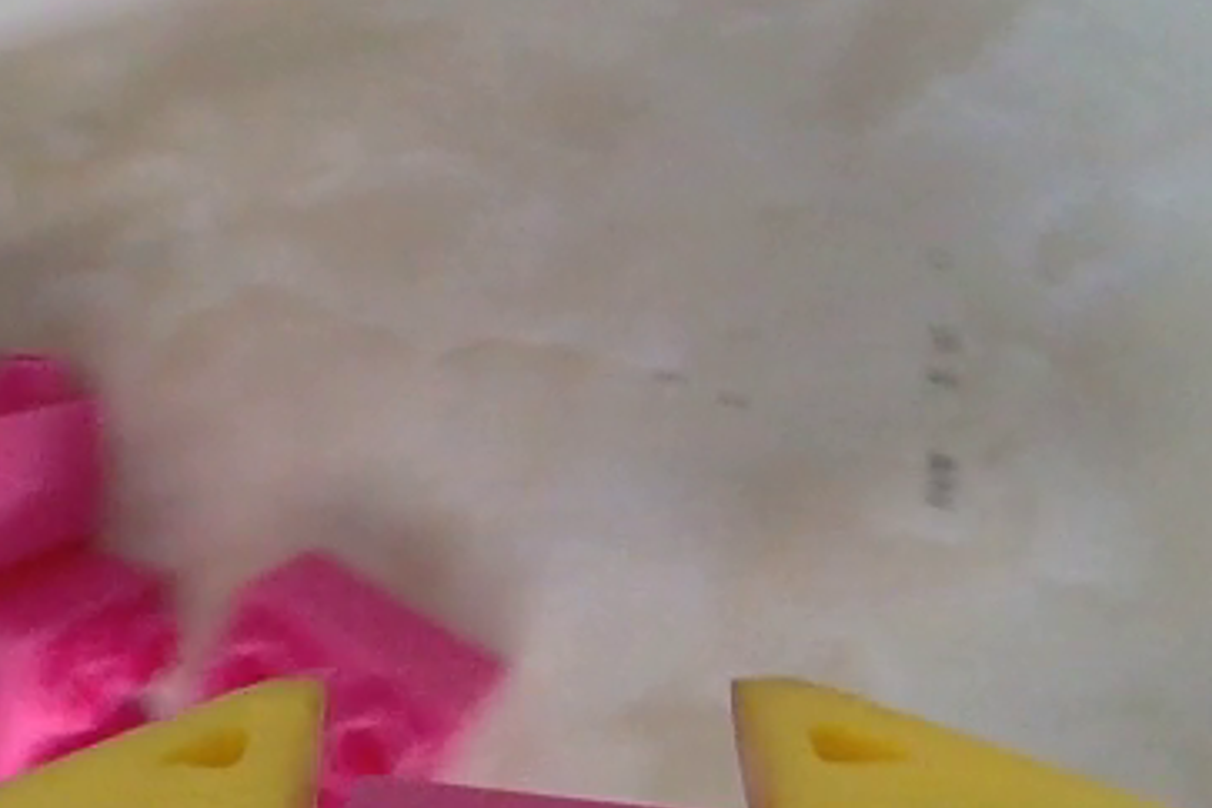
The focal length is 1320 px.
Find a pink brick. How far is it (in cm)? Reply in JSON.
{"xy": [405, 676], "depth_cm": 15.2}
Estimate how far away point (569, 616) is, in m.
0.165
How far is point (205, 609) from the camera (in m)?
0.180
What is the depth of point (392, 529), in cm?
17.2
